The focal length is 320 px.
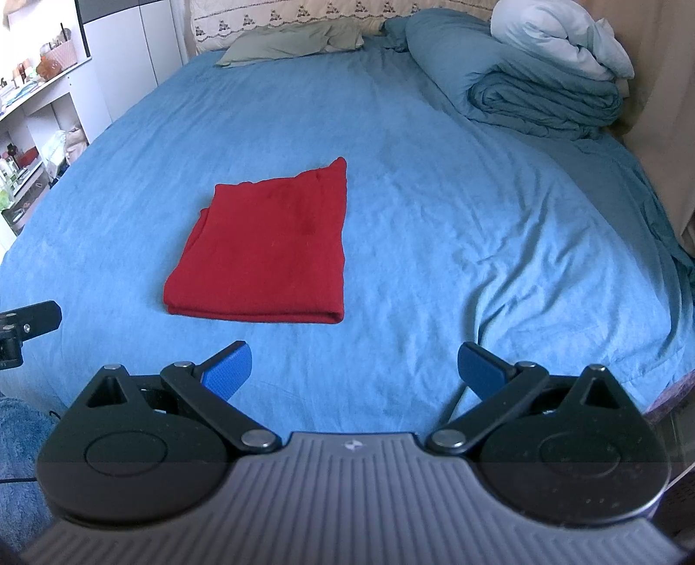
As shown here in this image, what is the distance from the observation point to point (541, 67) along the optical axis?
0.592 metres

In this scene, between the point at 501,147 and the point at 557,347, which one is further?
the point at 501,147

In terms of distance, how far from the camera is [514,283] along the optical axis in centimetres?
40.6

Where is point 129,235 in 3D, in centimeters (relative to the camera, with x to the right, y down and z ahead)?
(-40.5, -7.7, 48.0)

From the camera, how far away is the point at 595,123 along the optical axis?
67.8 centimetres

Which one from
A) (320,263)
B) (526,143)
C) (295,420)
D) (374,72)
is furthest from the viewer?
(374,72)

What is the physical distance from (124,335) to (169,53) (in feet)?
6.050

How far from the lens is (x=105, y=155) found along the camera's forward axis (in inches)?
28.07

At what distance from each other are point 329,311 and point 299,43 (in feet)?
4.504

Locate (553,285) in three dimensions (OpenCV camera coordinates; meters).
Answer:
(0.284, 0.010, 0.402)

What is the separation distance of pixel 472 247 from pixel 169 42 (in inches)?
76.88

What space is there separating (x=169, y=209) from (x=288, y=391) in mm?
421

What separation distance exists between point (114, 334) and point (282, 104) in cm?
76.5

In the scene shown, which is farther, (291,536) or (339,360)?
(339,360)

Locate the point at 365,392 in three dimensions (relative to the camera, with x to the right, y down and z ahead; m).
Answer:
(0.011, 0.116, 0.318)

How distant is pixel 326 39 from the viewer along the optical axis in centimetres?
119.8

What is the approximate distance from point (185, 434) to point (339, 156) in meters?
0.626

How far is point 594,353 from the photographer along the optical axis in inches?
13.11

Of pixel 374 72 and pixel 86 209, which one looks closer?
pixel 86 209

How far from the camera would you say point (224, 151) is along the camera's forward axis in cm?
65.3

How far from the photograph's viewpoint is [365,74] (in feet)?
3.328

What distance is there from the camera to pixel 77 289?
1.312 feet

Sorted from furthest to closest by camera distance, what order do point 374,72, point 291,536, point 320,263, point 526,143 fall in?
point 374,72 → point 526,143 → point 320,263 → point 291,536
